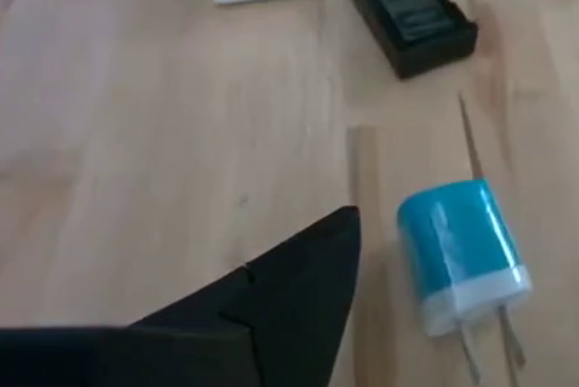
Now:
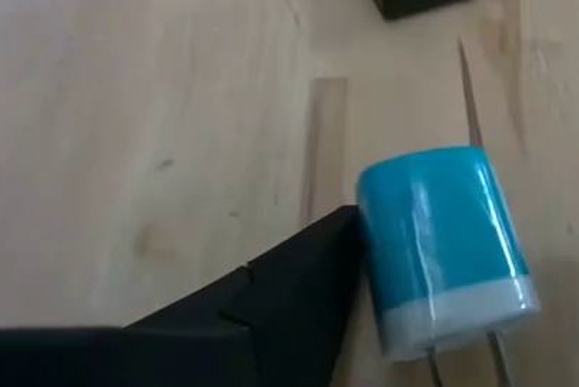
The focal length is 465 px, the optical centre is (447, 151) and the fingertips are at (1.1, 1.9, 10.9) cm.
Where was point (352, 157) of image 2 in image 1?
[385, 187]
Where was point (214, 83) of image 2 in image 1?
[271, 135]
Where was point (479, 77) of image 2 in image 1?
[476, 121]
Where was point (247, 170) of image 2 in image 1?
[305, 202]
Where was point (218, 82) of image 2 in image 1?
[274, 134]
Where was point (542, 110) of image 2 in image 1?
[526, 145]
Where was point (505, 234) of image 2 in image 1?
[504, 238]
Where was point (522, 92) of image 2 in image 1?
[510, 131]
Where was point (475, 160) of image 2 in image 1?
[481, 189]
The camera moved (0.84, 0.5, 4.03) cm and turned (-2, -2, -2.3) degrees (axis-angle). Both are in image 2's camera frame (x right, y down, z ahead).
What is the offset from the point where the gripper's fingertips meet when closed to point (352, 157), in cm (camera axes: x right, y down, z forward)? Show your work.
Same point in image 1: (385, 187)
Lens distortion: small
Corrected for the turn = (385, 187) rotated by (2, 2, 2.3) degrees = (400, 168)
Shift in x = 400 - 352 = 48 px
Pixels from centre = 400 - 447 = -47 px
Depth = (focal length * move right - pixels from centre * move ahead) / shift = (465 * 0.84 - (-47) * 4.03) / 48 = (390.6 - (-189.41)) / 48 = 580.01 / 48 = 12.1 cm
Right of the camera = (x - centre x) * depth / focal length = (352 - 447) * 12.1 / 465 = -2.5 cm
Down from the camera = (y - centre y) * depth / focal length = (157 - 151) * 12.1 / 465 = 0.2 cm
From the fingertips = (right, down, depth) - fingertips = (-2.5, 0.2, 12.1) - (1.1, 1.9, 10.9) = (-3.6, -1.7, 1.2) cm
Would closing now pinch that exact spot? no
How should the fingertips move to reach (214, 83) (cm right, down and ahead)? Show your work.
Same point in image 1: (271, 135)
Lens distortion: small
Corrected for the turn = (271, 135) rotated by (2, 2, 2.3) degrees = (290, 112)
Shift in x = 290 - 214 = 76 px
Pixels from centre = 290 - 447 = -157 px
Depth = (focal length * move right - pixels from centre * move ahead) / shift = (465 * 0.84 - (-157) * 4.03) / 76 = (390.6 - (-632.71)) / 76 = 1023.31 / 76 = 13.5 cm
Right of the camera = (x - centre x) * depth / focal length = (214 - 447) * 13.5 / 465 = -6.8 cm
Down from the camera = (y - centre y) * depth / focal length = (83 - 151) * 13.5 / 465 = -2.0 cm
From the fingertips = (right, down, depth) - fingertips = (-6.8, -2.0, 13.5) - (1.1, 1.9, 10.9) = (-7.9, -3.9, 2.6) cm
Would closing now pinch that exact spot? no
